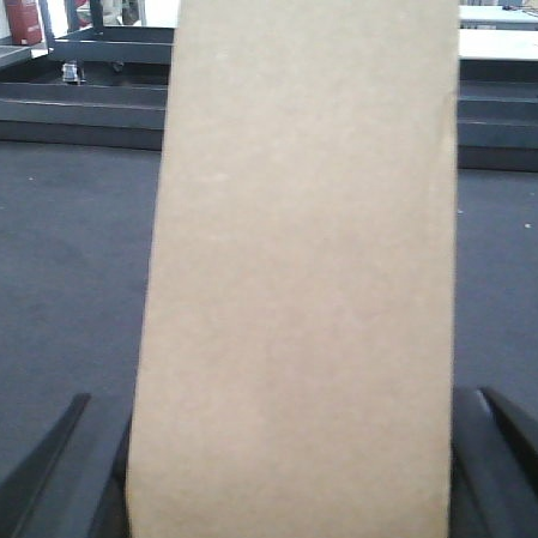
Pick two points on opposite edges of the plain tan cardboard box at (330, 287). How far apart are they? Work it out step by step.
Actual span ≈ 4.4 cm
Opposite edges: (150, 284), (452, 290)
Span in the image = √((452 - 150)² + (290 - 284)²) = 302 px
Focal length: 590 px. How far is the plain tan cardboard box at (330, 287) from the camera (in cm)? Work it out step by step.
Distance from the camera = focal length × actual span / span in the image = 590 × 4.4 / 302 = 8.6 cm
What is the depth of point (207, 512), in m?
0.084
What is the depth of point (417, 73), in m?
0.088
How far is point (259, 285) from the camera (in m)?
0.085
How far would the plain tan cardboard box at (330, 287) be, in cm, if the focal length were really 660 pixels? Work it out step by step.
Distance from the camera = focal length × actual span / span in the image = 660 × 4.4 / 302 = 9.6 cm
